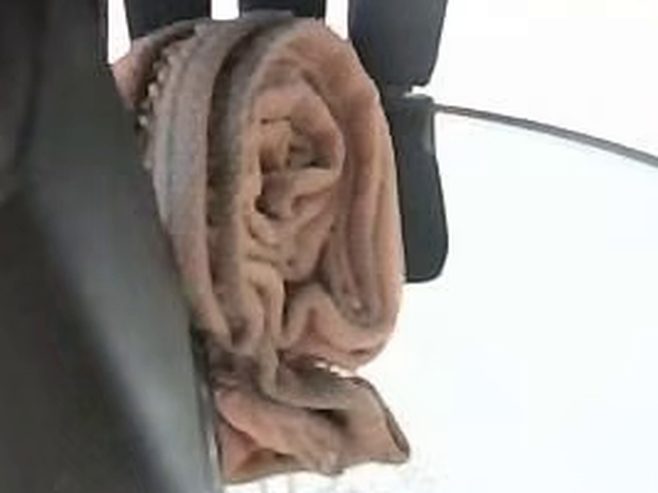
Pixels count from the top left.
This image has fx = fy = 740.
From the viewpoint of this photo, the spot at pixel 186,119 is nine centimetres away.
Looking at the spot at pixel 38,361 and the spot at pixel 449,338, what sits nearer the lens is the spot at pixel 38,361.
Of the spot at pixel 528,38 and the spot at pixel 57,166, the one farther from the camera is the spot at pixel 528,38.
The camera is separated from the spot at pixel 30,319 by seven centimetres.
In camera coordinates, the spot at pixel 114,311 has a depth of seven centimetres.
